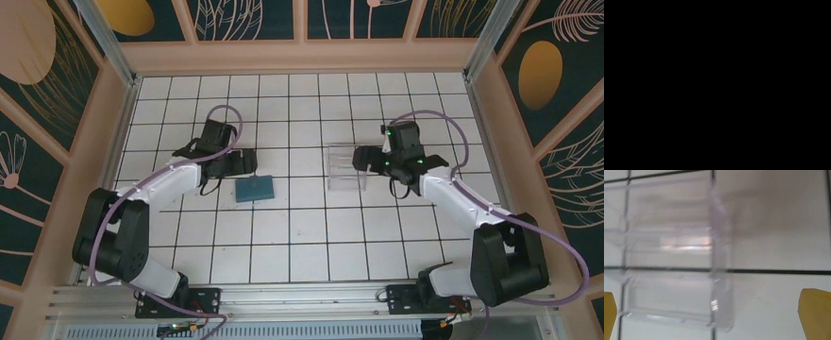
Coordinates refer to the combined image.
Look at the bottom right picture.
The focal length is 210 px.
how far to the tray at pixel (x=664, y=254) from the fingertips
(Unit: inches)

4.9 in

